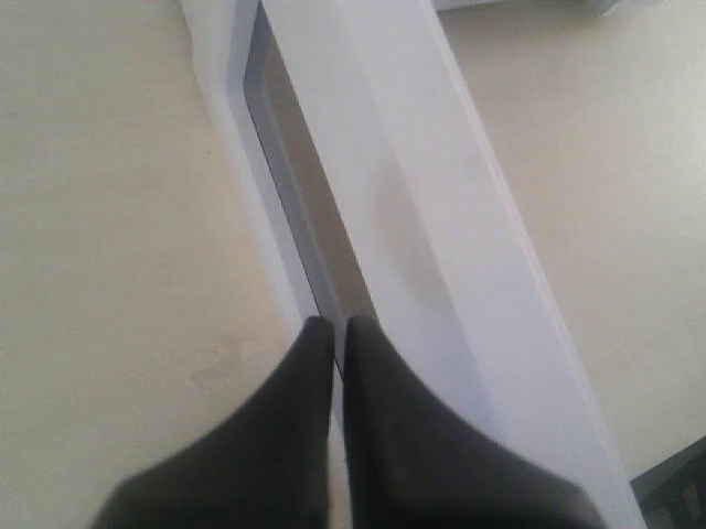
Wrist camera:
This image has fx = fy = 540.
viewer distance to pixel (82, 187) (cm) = 35.7
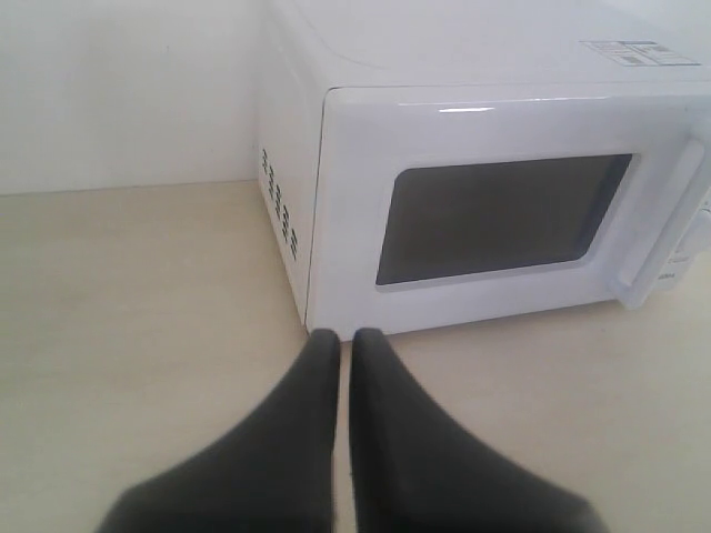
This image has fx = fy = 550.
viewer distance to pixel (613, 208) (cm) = 51.7
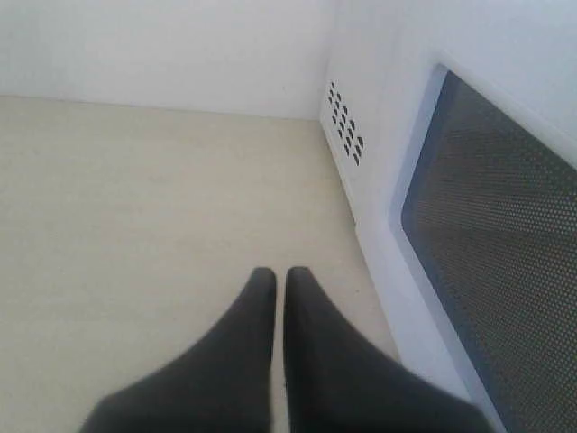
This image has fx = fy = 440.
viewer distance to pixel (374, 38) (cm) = 42.1
